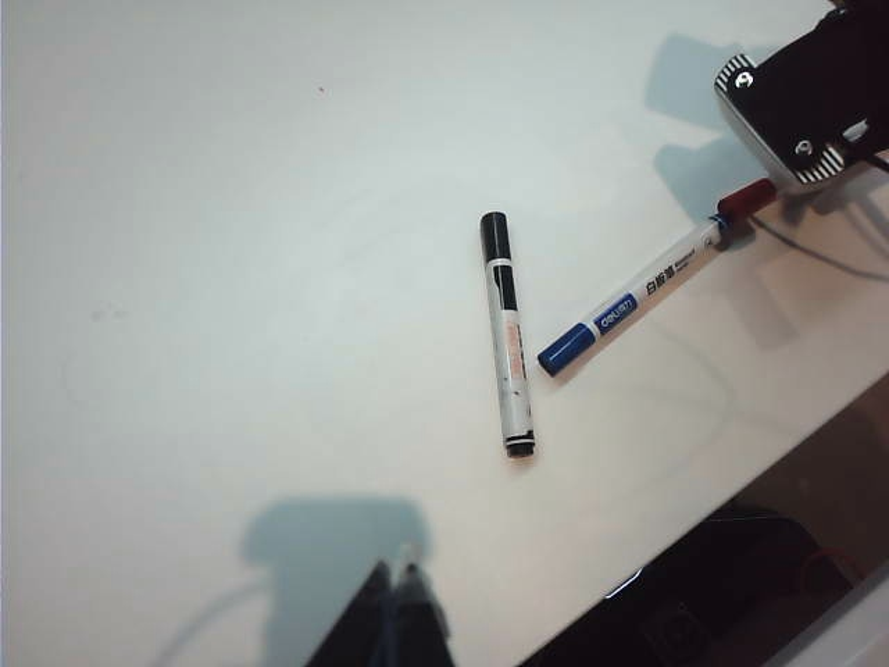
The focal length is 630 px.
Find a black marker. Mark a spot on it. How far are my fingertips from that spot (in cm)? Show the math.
Where the fingertips would meet: at (394, 588), depth: about 9.5 cm
Black marker: at (510, 335), depth: about 35.2 cm
Forward = object depth - fingertip depth = 35.2 - 9.5 = 25.7 cm
Right of the fingertips: about 4.0 cm
Down from the fingertips: about -3.8 cm
Distance = sqrt(forward^2 + right^2 + down^2) = sqrt(25.7^2 + 4.0^2 + (-3.8)^2) = 26.3 cm
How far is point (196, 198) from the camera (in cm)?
39.1
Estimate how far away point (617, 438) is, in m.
0.34
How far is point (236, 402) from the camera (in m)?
0.35
